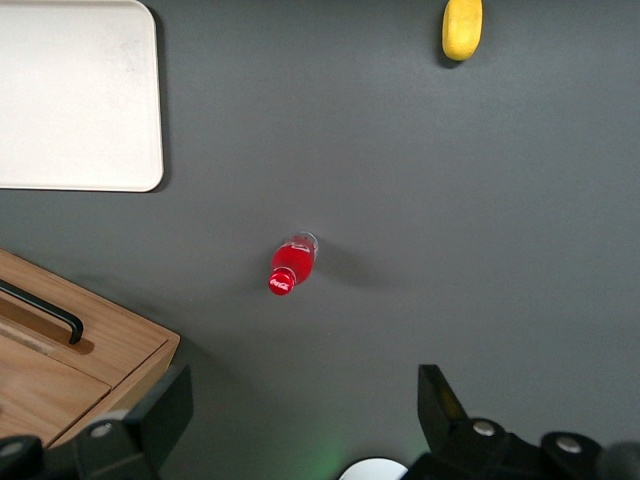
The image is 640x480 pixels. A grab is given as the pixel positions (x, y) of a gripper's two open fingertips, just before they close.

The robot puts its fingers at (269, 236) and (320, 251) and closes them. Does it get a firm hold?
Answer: No

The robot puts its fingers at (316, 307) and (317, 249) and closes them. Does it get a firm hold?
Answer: No

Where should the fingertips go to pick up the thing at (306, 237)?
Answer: [[268, 261], [306, 281]]

